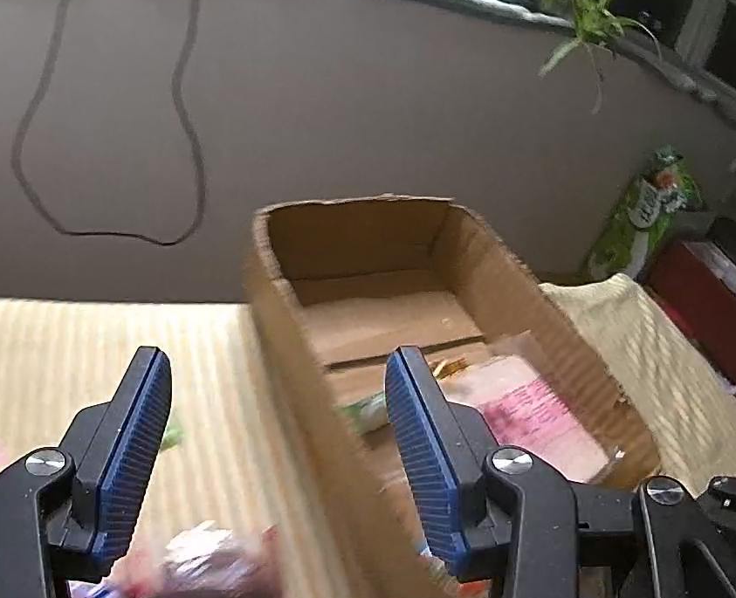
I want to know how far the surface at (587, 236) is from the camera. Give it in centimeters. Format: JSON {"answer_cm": 95.7}
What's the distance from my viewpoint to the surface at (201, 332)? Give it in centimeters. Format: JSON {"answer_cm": 31.6}
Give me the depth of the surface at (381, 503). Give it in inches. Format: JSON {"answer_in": 8.4}
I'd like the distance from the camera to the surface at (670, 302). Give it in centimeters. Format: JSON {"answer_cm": 88.3}
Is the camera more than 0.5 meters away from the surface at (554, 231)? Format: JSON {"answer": true}
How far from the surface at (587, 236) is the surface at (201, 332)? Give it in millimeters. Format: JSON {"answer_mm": 835}
